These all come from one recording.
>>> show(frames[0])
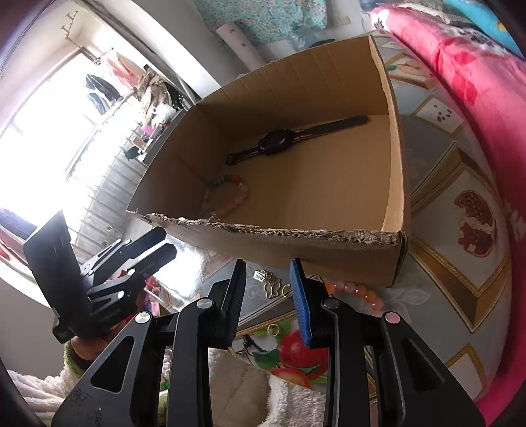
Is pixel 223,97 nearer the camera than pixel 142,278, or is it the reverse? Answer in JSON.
{"result": "pixel 142,278"}
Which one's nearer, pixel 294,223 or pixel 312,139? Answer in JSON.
{"result": "pixel 294,223"}
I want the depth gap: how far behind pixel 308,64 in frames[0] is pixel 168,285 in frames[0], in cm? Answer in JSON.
{"result_cm": 10.7}
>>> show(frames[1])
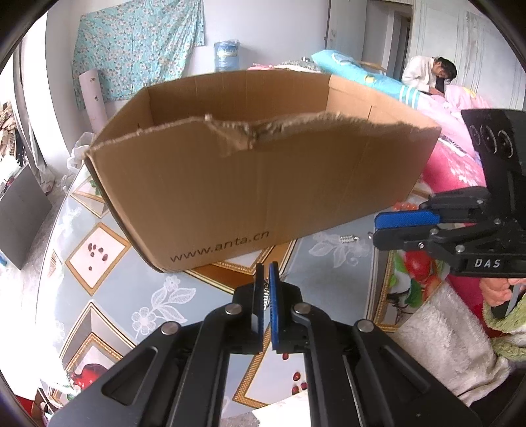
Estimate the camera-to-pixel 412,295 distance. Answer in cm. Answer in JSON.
{"result_cm": 14.4}
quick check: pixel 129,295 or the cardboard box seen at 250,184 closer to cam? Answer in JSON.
{"result": "cardboard box seen at 250,184"}
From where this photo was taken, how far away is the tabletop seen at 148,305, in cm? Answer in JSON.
{"result_cm": 13.5}
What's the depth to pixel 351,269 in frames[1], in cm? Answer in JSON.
{"result_cm": 16.6}
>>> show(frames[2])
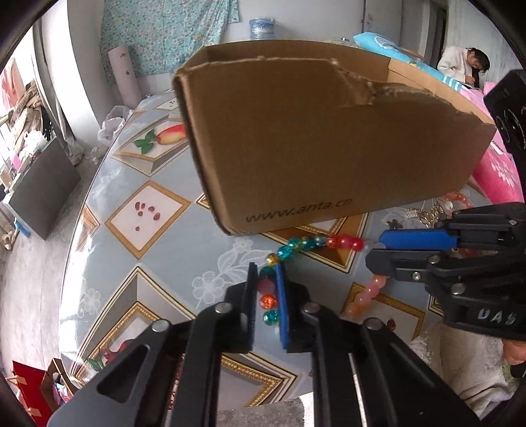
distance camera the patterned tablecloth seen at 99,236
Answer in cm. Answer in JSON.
{"result_cm": 15.6}
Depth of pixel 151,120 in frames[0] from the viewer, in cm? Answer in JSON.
{"result_cm": 167.8}
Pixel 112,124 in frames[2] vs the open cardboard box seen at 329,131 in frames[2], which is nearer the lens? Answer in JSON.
{"result": "open cardboard box seen at 329,131 in frames[2]"}
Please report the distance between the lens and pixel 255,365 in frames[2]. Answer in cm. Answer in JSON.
{"result_cm": 10.2}
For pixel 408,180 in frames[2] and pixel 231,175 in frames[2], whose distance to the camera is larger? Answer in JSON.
{"result": "pixel 408,180 in frames[2]"}
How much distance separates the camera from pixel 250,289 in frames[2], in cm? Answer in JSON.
{"result_cm": 9.7}
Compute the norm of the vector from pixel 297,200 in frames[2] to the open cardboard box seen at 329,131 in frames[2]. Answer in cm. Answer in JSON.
{"result_cm": 5.4}
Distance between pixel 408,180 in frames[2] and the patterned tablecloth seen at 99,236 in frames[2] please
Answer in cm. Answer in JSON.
{"result_cm": 29.7}
